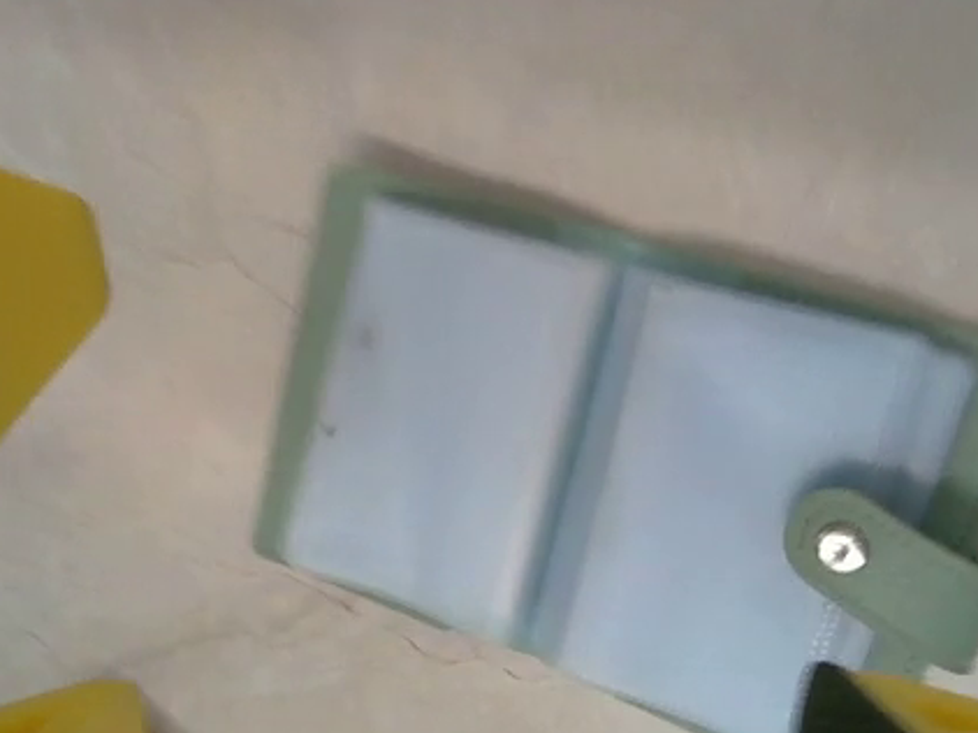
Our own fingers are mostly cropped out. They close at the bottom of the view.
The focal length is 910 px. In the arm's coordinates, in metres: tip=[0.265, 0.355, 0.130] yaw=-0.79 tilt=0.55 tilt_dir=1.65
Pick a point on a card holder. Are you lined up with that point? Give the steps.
Card holder: pixel (580, 441)
Spot straight below the gripper: (703, 489)
Offset right in the image ~ -0.027 m
Offset up in the image ~ 0.008 m
Image right, in the arm's axes = (cos(yaw), sin(yaw)) = (cos(-0.79), sin(-0.79)) = (0.704, -0.710)
Image up, in the arm's axes = (-sin(yaw), cos(yaw)) = (0.710, 0.704)
Move = offset right * image right + offset up * image up = -0.027 * (0.704, -0.710) + 0.008 * (0.710, 0.704) = (-0.013, 0.025) m
New position = tip + move = (0.265, 0.355) + (-0.013, 0.025) = (0.252, 0.380) m
Distance to move = sqrt((-0.013)**2 + 0.025**2) = 0.028 m
Lined up (within 0.02 m)? 0.028 >= 0.02, so no
